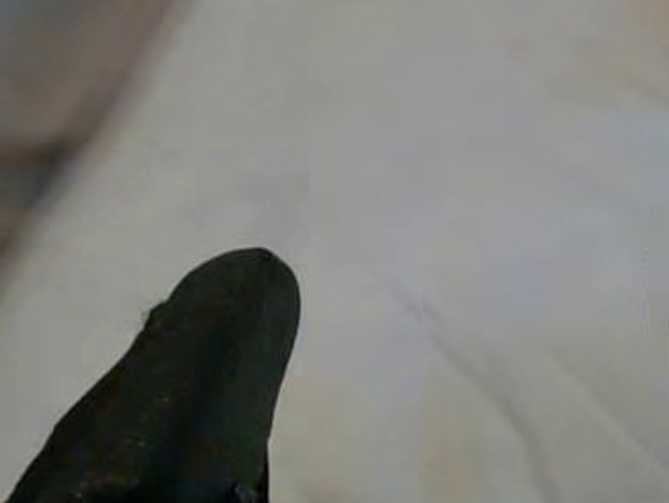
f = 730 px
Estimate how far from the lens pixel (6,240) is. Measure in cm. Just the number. 47.6
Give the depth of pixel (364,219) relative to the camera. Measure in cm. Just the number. 38.2
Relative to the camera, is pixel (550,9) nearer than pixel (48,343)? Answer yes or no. No.
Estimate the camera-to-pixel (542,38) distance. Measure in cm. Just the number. 44.7
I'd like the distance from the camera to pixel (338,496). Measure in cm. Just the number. 30.3
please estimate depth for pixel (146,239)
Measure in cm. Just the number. 42.4
